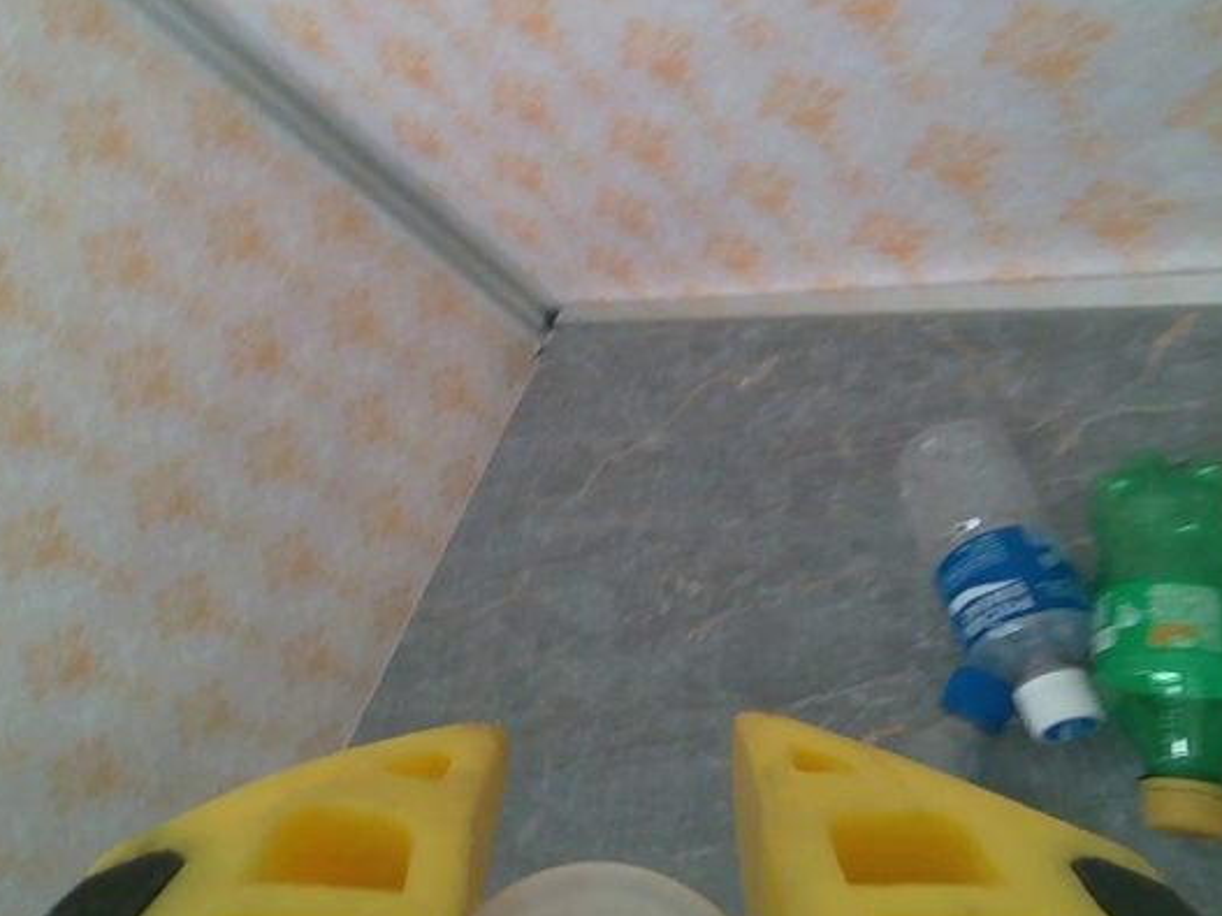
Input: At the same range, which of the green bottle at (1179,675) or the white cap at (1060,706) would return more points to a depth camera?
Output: the green bottle
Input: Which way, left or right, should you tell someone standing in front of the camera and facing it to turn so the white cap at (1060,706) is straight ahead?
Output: left
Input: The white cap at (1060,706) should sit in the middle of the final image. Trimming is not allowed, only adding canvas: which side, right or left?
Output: right
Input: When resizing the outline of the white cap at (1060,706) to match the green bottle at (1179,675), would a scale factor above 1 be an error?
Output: no
